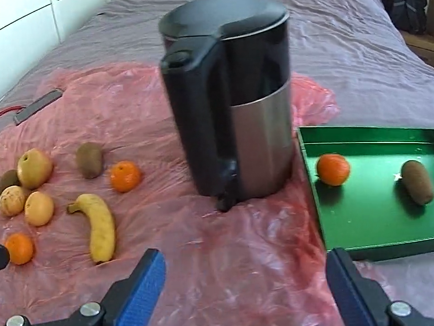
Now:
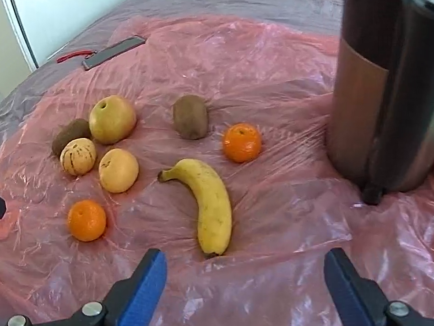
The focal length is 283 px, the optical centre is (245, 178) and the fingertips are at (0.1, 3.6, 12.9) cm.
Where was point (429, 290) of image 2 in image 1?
[264, 277]
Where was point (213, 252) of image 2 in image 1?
[99, 260]
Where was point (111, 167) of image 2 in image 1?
[33, 206]
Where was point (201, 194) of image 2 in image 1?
[91, 219]
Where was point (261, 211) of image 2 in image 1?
[134, 227]
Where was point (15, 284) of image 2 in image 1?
out of view
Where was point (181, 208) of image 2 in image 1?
[82, 232]
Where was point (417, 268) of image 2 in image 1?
[256, 259]
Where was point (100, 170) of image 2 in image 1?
[25, 210]
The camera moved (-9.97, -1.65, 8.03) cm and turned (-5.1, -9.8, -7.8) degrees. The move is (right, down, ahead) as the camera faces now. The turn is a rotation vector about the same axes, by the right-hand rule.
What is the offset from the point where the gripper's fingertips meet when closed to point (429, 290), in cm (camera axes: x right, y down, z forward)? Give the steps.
Match in image 1: (264, 277)
Lens distortion: too large to triangulate
Depth by eye ≈ 18.7 cm
Right of the camera ≈ 15.5 cm
Down from the camera ≈ 9.5 cm
Offset = (right, down, depth) - fingertips = (15.5, 9.5, 18.7) - (0.1, 3.6, 12.9) = (15.4, 5.9, 5.8) cm
Between the fingers? no
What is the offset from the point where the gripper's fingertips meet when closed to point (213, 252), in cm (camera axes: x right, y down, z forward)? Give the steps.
Match in image 1: (99, 260)
Lens distortion: too large to triangulate
Depth by eye ≈ 24.6 cm
Right of the camera ≈ -2.9 cm
Down from the camera ≈ 6.6 cm
Offset = (right, down, depth) - fingertips = (-2.9, 6.6, 24.6) - (0.1, 3.6, 12.9) = (-3.0, 3.0, 11.7) cm
Between the fingers? no
